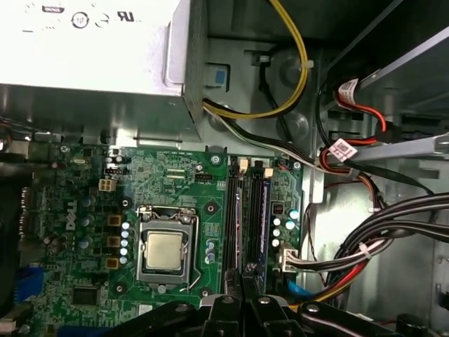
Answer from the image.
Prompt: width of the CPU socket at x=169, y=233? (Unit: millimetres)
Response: 49 millimetres

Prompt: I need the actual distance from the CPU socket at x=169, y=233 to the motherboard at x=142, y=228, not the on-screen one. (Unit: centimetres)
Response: 2.3 centimetres

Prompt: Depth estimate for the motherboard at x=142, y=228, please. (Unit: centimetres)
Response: 23.8 centimetres

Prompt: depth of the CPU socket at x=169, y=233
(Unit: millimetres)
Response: 239 millimetres

